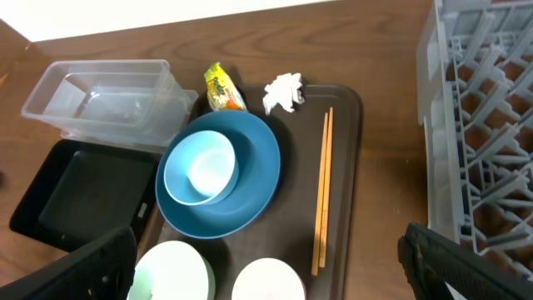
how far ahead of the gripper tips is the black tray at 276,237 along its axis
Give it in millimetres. 221 mm
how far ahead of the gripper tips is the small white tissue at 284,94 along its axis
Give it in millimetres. 373 mm
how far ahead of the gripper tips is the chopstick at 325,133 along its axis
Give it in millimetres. 325 mm
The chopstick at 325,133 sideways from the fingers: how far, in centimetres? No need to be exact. 9 cm to the right
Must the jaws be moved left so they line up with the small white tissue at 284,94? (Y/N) N
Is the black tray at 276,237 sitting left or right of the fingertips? right
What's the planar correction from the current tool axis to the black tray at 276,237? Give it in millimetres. 16 mm to the right and 200 mm down
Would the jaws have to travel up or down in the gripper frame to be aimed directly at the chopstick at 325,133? down
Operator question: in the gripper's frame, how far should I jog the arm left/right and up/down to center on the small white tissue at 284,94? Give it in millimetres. 31 mm to the right and 33 mm down
